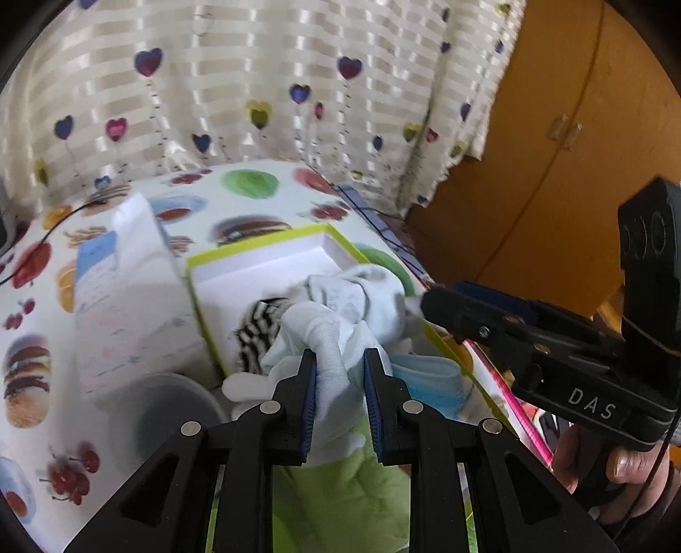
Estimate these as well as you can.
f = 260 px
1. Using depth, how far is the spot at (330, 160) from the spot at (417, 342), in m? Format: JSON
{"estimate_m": 0.610}
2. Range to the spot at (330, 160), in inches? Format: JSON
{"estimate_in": 26.1}
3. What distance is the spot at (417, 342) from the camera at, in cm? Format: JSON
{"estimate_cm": 21.4}
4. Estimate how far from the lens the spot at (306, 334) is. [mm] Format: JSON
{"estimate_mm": 117}
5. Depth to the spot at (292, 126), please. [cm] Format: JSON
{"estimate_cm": 49.7}
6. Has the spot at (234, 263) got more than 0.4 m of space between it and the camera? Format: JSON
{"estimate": false}
